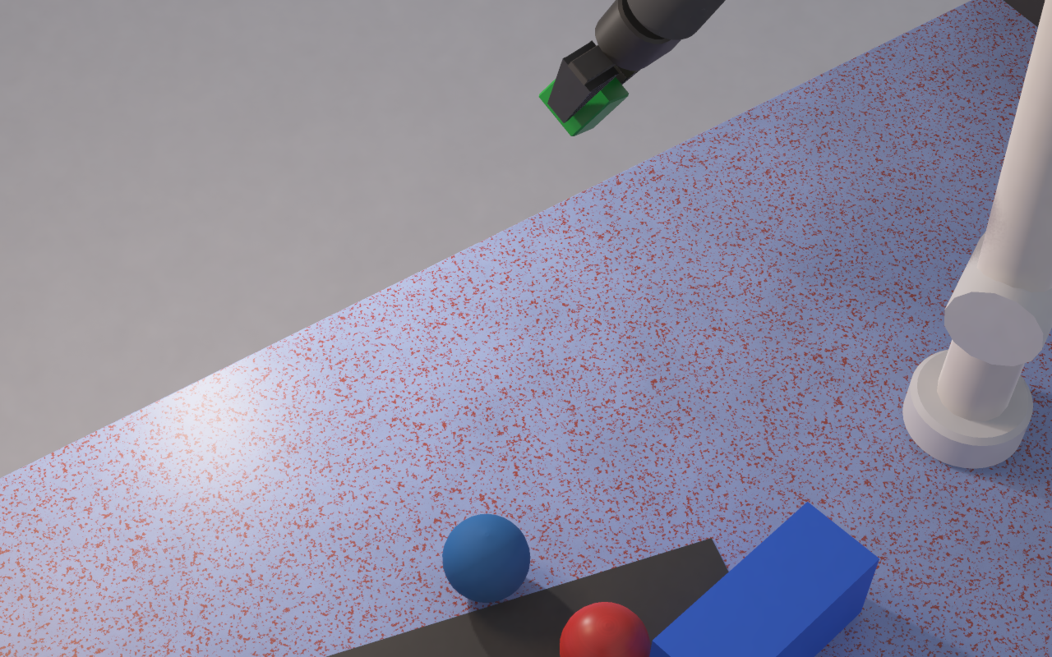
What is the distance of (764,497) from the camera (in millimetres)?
1212

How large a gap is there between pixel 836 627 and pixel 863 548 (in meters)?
0.058

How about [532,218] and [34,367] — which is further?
[34,367]

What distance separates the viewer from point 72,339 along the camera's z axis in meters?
2.055

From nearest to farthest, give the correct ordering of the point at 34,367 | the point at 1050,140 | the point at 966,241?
the point at 1050,140
the point at 966,241
the point at 34,367

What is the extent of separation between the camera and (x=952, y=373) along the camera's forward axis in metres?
1.198

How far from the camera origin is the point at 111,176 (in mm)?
2220

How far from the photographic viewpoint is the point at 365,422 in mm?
1242

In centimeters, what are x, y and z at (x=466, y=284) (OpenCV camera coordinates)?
(-4.5, -3.3, 132.5)

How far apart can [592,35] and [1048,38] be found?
1.474 metres

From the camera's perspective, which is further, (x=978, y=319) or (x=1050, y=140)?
(x=978, y=319)

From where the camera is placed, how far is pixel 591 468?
1.223m

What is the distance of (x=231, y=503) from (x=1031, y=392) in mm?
574

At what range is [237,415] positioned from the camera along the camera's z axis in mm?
1242

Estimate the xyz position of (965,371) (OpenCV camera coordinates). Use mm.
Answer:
(294, 29, 1184)

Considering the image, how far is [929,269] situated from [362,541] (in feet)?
1.597

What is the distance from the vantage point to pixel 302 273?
2.129m
